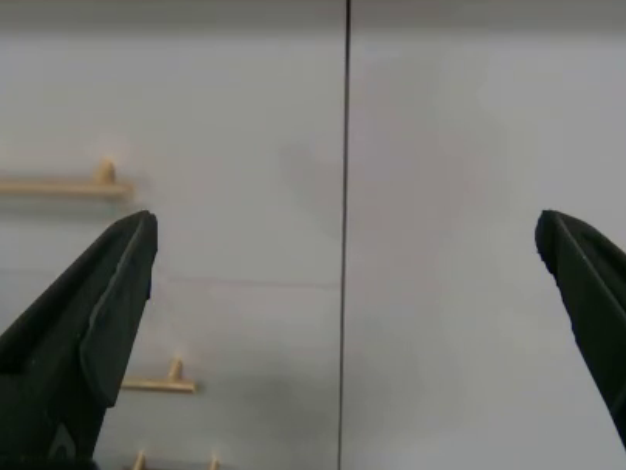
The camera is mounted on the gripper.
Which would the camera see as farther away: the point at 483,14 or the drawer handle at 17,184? The drawer handle at 17,184.
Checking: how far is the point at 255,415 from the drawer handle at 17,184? 35.9 centimetres.
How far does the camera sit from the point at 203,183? 32.4 centimetres.
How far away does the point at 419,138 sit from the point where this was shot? 29.0 centimetres.
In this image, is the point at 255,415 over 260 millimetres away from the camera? Yes.
